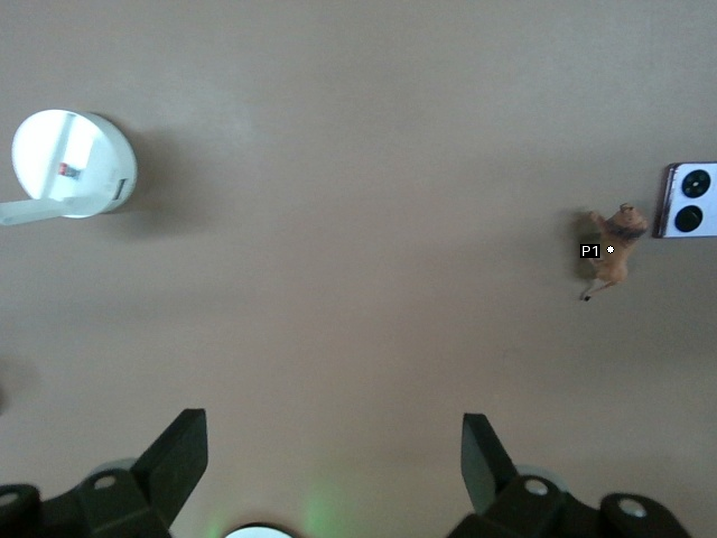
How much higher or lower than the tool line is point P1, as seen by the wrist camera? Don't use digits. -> Up sixty-one millimetres
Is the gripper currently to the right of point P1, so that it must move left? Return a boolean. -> False
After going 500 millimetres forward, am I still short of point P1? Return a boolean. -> False
